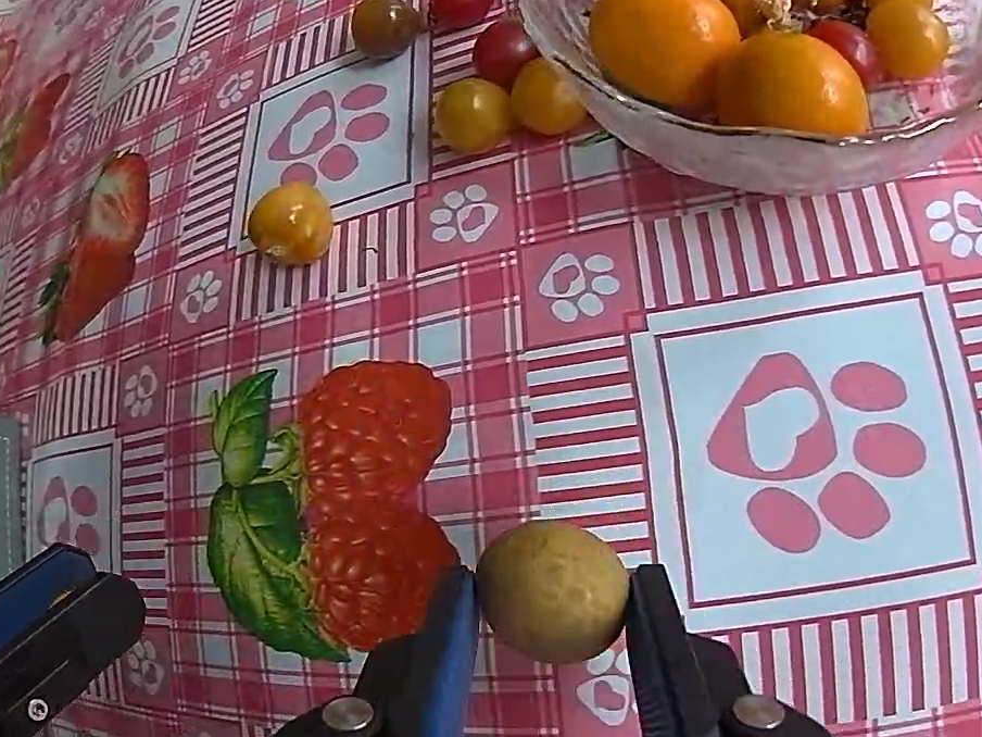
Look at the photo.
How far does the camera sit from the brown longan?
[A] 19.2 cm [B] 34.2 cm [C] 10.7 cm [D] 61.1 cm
[C] 10.7 cm
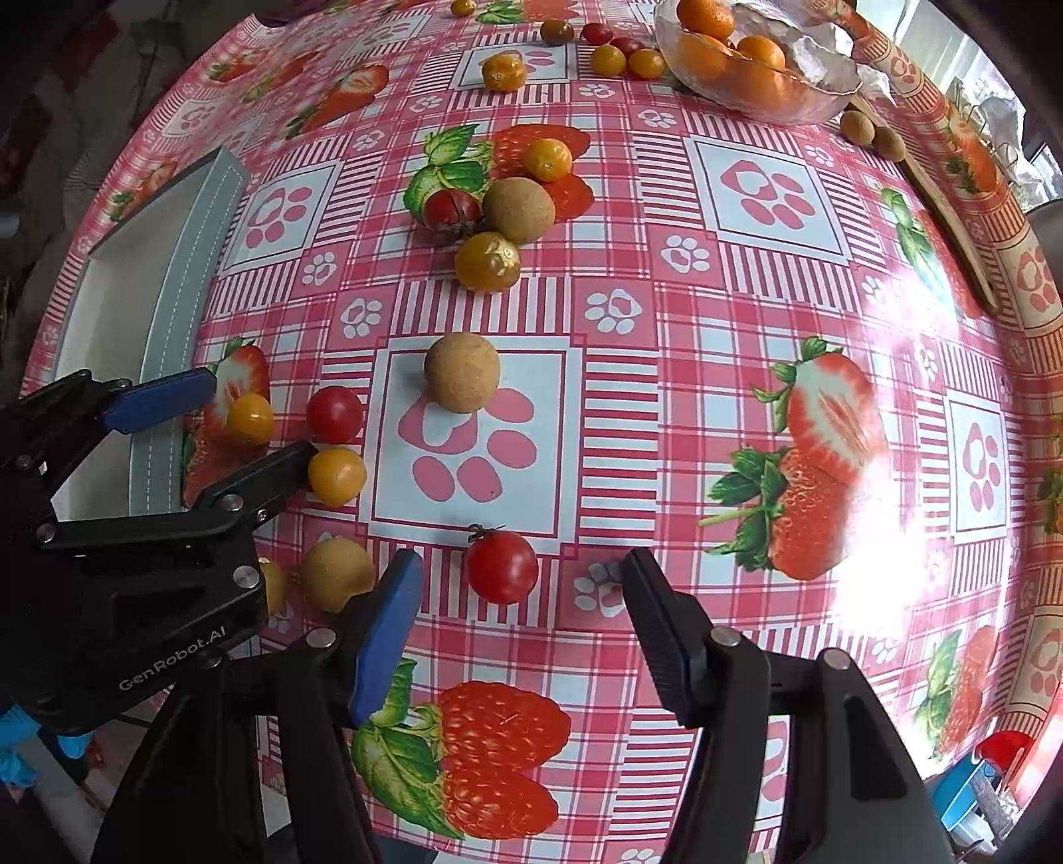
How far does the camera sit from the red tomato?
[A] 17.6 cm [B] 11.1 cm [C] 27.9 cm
[B] 11.1 cm
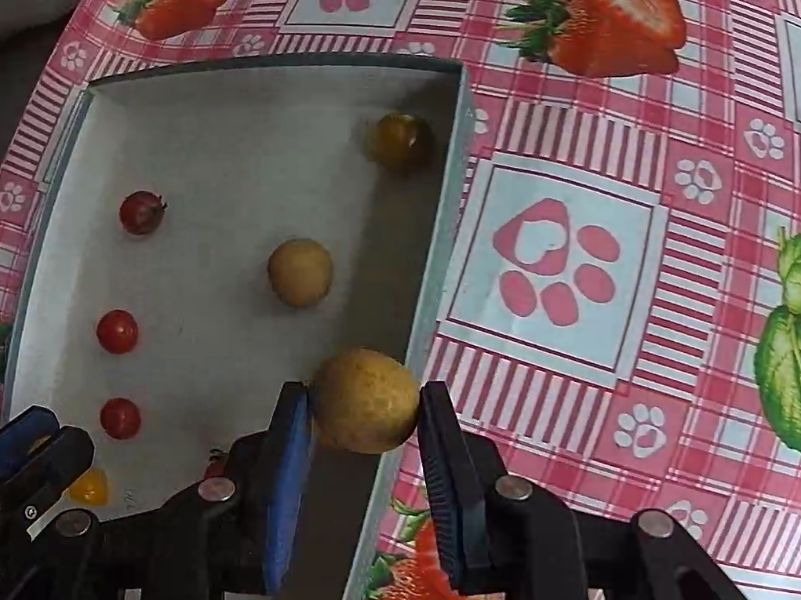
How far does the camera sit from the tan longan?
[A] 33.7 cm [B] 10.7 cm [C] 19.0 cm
[B] 10.7 cm
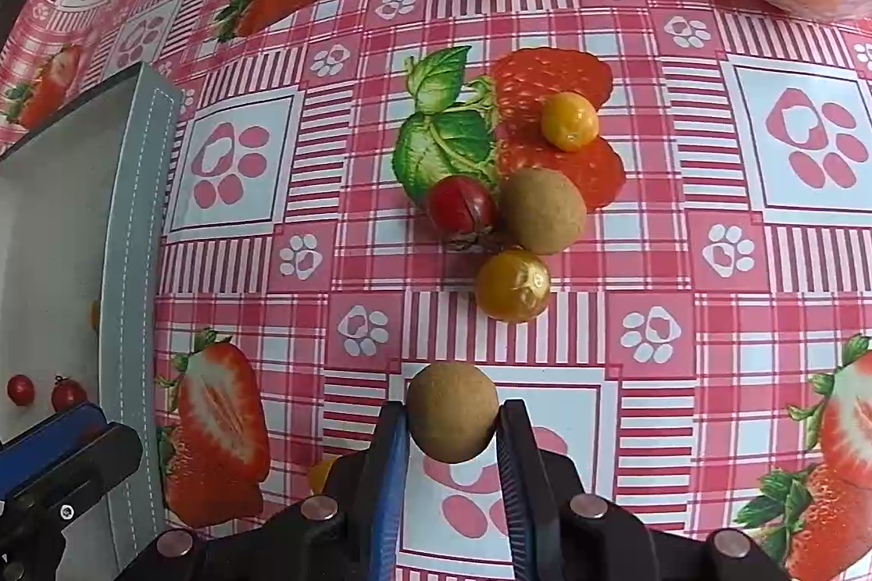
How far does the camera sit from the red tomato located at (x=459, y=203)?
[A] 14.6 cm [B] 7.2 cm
[A] 14.6 cm
